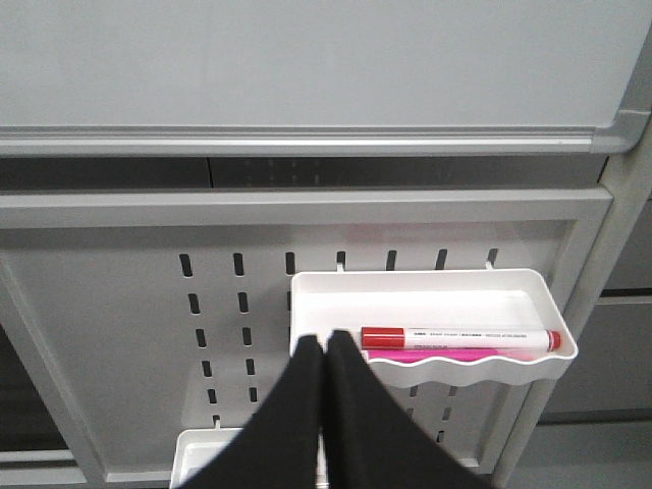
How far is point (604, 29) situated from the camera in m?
0.286

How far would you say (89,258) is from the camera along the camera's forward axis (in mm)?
367

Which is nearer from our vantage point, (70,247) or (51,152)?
(51,152)

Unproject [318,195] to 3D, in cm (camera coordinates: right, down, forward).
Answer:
(-0.8, -2.7, 34.4)

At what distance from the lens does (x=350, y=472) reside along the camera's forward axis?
0.212ft

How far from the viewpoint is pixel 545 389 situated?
0.474m

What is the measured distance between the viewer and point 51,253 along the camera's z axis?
1.186ft

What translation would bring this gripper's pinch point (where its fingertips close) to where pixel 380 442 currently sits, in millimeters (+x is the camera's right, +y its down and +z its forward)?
(6, -2, -46)

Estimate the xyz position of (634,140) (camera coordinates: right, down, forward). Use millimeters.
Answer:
(196, -60, 324)

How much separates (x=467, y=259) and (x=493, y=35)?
17.2cm

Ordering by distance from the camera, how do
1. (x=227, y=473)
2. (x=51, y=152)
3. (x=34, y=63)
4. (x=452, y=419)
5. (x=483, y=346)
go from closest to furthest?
(x=227, y=473) → (x=34, y=63) → (x=51, y=152) → (x=483, y=346) → (x=452, y=419)

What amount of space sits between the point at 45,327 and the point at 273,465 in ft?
1.342

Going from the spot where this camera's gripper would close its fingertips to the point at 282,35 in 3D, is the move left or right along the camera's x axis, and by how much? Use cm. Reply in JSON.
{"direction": "left", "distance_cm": 2.7}

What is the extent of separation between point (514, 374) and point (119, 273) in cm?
29.5

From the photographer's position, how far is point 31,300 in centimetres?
38.7

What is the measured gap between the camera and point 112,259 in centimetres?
36.9

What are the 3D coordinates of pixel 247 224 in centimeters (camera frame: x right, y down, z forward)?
(-5.9, -0.7, 35.7)

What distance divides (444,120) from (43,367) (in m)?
0.381

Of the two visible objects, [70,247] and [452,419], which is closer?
[70,247]

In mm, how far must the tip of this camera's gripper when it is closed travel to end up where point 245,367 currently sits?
364

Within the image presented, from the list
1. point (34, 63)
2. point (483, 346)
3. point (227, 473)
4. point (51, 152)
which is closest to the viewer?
point (227, 473)

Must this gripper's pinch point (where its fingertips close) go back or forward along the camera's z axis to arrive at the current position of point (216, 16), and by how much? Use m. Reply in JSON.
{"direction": "forward", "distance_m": 0.151}

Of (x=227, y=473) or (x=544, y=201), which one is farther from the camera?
(x=544, y=201)

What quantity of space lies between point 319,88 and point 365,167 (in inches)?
2.67

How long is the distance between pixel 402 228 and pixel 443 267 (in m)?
0.055

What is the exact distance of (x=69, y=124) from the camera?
299mm

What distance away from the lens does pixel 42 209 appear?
1.076 feet
